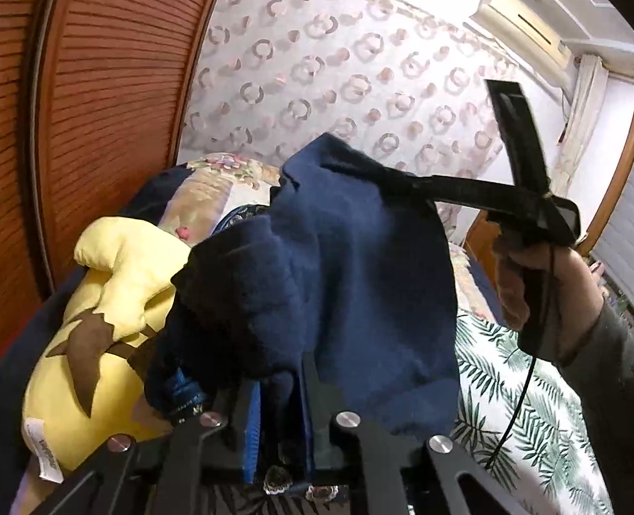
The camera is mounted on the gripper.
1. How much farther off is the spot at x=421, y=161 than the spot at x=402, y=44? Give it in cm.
39.7
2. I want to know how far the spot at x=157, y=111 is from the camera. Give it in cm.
75.4
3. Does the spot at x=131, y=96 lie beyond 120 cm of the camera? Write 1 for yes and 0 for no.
0
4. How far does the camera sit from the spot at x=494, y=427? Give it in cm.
25.5
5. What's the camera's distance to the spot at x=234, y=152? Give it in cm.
197.7
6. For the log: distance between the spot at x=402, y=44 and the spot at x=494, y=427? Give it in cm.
210.1
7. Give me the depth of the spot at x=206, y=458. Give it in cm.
5.9
